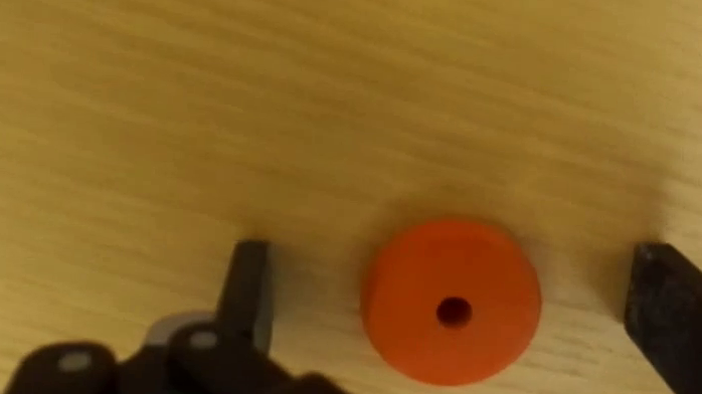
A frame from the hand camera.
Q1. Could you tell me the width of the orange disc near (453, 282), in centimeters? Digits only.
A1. 3.7

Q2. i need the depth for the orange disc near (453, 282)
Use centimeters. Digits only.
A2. 15.2

